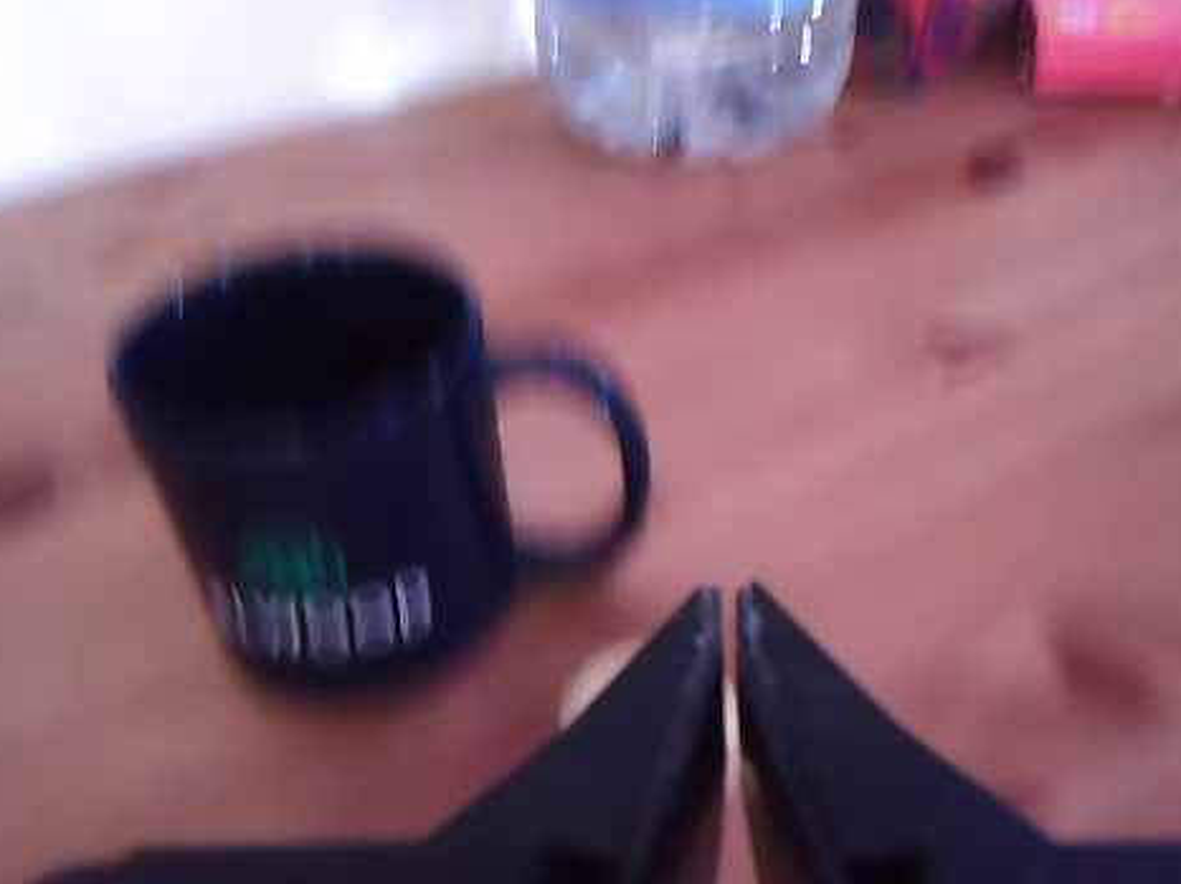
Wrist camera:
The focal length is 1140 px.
Before I pick it up, is the black mug wider than 7 cm? True or false? Answer: True.
